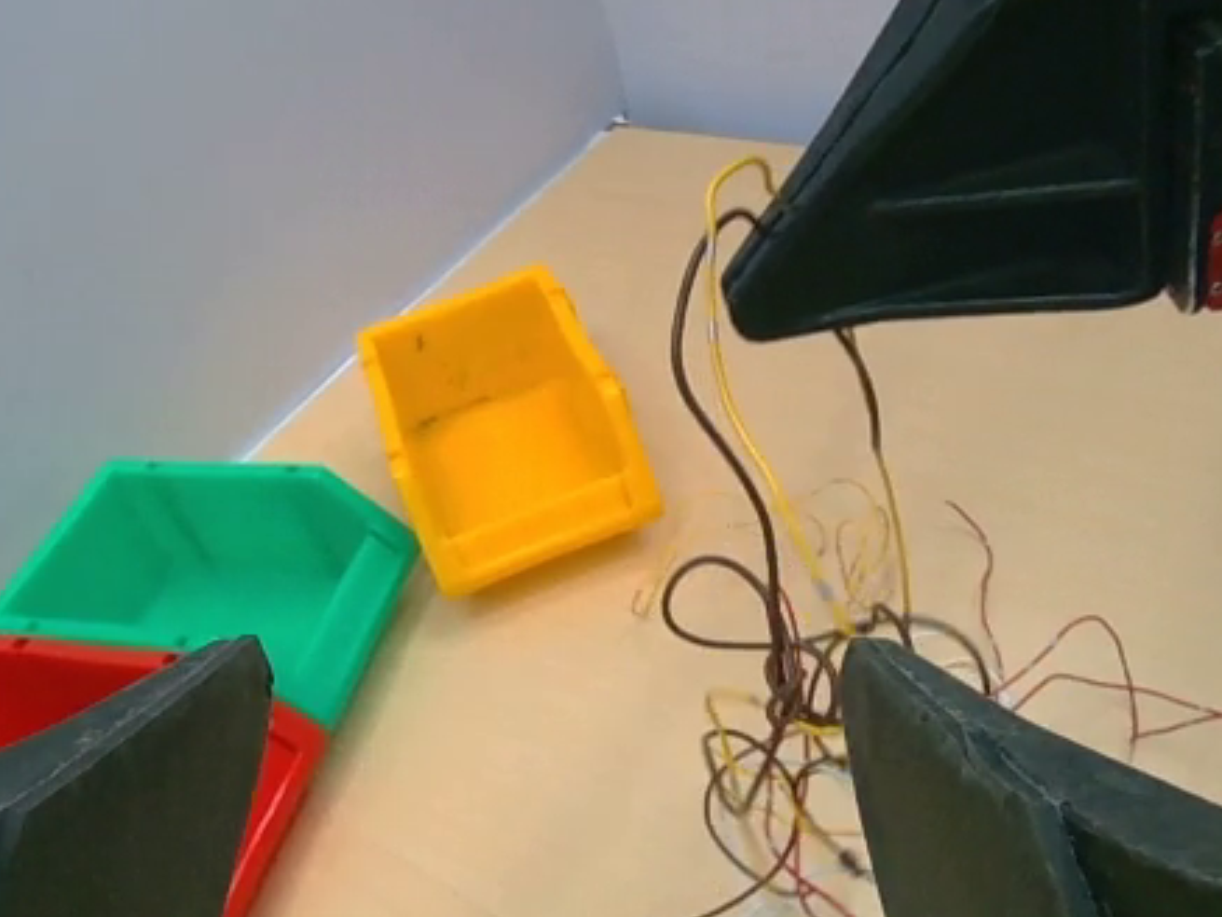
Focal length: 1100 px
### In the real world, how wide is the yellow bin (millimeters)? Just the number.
120

